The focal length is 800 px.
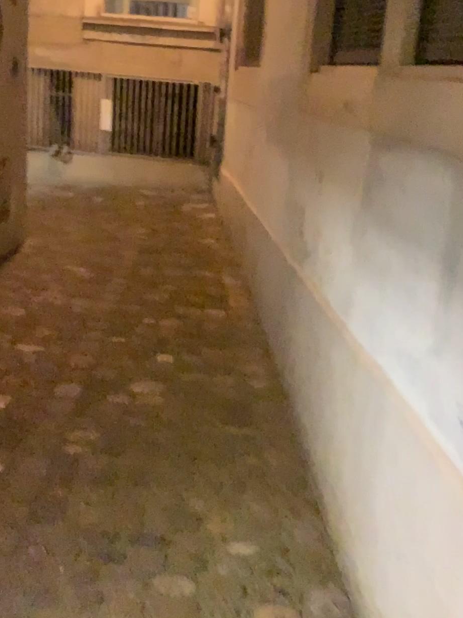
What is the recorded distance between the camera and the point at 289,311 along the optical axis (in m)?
2.70

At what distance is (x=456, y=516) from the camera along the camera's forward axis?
4.22ft

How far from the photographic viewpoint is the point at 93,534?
1.97 metres

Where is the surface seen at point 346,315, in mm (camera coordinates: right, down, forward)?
(292, 16, 2049)

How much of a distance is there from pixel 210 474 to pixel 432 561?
966 mm

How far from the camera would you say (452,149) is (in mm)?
1384

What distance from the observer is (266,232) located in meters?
3.25

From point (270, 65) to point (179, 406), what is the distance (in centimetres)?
151

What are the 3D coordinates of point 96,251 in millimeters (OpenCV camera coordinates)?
(-692, -297, 4104)

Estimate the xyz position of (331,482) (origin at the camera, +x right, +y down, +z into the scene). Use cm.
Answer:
(25, 43, 206)

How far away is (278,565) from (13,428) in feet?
3.03

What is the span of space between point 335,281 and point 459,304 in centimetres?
87

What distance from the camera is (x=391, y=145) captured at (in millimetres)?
1727

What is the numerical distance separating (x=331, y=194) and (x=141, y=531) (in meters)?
1.04

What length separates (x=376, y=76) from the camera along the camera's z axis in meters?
1.84

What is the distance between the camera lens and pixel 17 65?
371cm

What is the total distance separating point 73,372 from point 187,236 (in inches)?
72.7

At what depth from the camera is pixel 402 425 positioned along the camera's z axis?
5.17ft
